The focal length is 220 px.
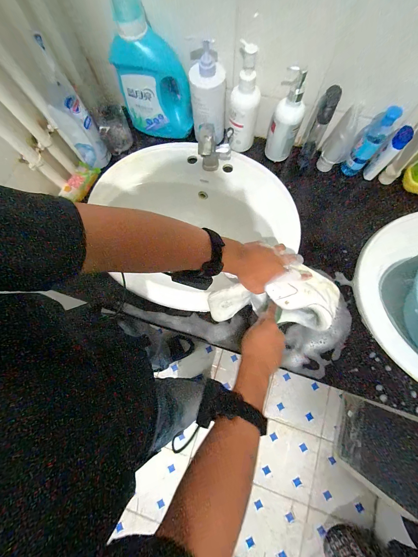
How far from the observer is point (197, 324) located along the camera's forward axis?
0.526 m

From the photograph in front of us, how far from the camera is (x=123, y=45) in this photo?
45.9 cm

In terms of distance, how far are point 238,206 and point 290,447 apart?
3.905 ft

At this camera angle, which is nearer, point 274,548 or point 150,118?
point 150,118

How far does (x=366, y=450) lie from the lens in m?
0.971

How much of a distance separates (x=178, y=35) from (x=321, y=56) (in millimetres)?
369

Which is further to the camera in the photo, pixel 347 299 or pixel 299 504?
pixel 299 504

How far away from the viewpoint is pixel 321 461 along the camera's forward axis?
1077mm

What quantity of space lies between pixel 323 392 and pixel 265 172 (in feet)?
3.659

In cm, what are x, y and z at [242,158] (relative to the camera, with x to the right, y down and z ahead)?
(8.9, -31.8, 59.4)

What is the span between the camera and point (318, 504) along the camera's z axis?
102.8 centimetres

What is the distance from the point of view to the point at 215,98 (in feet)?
1.640

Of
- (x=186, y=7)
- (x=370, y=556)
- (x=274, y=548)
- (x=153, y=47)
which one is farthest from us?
(x=274, y=548)

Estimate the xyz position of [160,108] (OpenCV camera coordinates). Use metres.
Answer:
(-0.119, -0.421, 0.554)

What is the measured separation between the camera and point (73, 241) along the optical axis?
0.278m

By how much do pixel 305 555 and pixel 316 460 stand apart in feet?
1.165

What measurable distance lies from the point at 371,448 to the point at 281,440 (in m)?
0.377

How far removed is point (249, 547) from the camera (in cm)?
101.9

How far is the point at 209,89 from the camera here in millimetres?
481

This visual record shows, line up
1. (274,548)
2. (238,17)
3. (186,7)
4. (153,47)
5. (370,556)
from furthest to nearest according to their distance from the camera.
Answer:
(274,548) > (370,556) > (186,7) > (153,47) > (238,17)

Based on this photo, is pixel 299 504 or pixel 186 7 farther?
pixel 299 504

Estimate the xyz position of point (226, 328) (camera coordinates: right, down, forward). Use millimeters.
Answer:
(40, 115, 517)

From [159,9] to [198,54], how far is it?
158 mm
